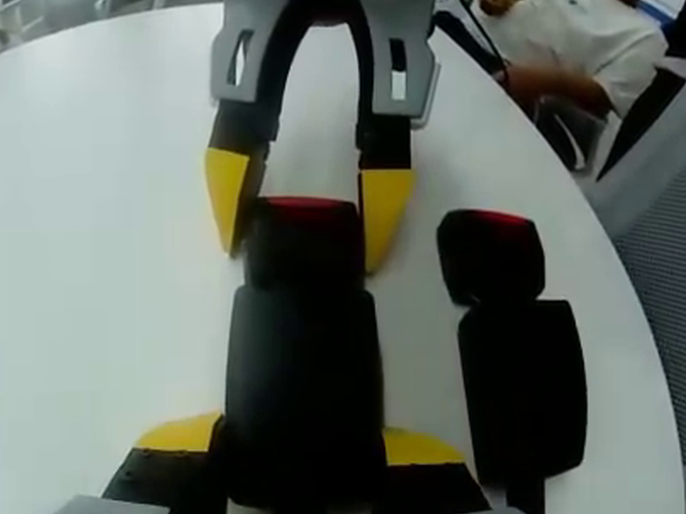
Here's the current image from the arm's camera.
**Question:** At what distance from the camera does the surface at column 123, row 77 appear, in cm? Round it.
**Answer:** 28 centimetres

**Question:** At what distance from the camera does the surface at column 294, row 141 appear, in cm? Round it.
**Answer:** 23 centimetres

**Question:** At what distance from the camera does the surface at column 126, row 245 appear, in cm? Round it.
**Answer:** 16 centimetres

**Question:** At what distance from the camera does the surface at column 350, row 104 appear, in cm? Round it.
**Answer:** 28 centimetres

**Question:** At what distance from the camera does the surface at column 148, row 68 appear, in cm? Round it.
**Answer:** 30 centimetres

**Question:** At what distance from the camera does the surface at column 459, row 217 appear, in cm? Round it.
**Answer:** 17 centimetres

